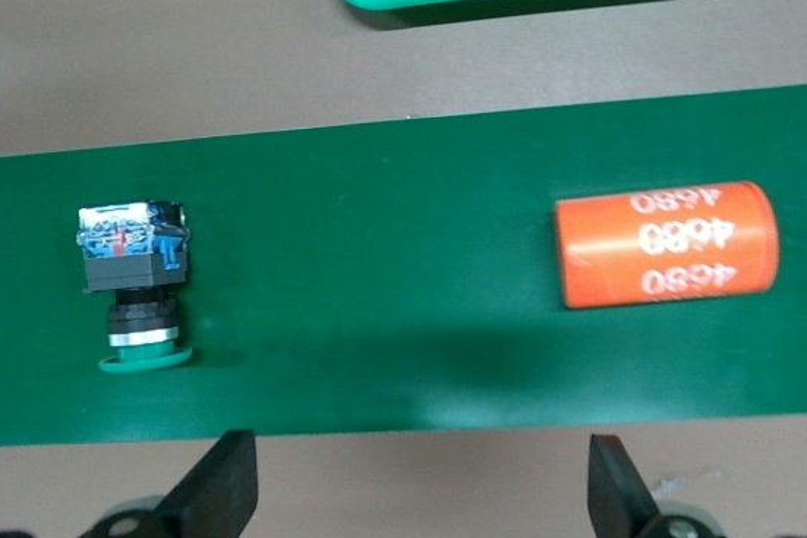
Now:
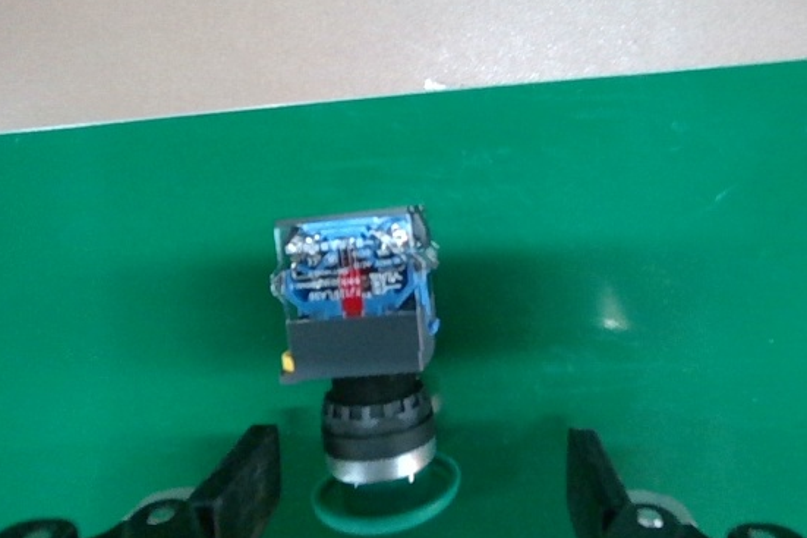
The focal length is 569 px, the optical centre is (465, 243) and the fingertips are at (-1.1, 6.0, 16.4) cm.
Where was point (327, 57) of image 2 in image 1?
[343, 100]
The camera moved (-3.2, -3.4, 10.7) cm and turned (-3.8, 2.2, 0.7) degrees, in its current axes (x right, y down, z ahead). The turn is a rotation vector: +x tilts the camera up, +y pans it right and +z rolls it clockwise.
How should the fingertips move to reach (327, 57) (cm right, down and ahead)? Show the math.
Same point in image 1: (343, 100)
Lens distortion: small, but the point shifts too little to triangulate reliably
Depth ≈ 22.1 cm
Right of the camera = (x - centre x) * depth / focal length = (327 - 465) * 22.1 / 569 = -5.4 cm
Down from the camera = (y - centre y) * depth / focal length = (57 - 243) * 22.1 / 569 = -7.2 cm
From the fingertips = (right, down, depth) - fingertips = (-5.4, -7.2, 22.1) - (-1.1, 6.0, 16.4) = (-4.3, -13.2, 5.7) cm
Would the fingertips close on that exact spot? no
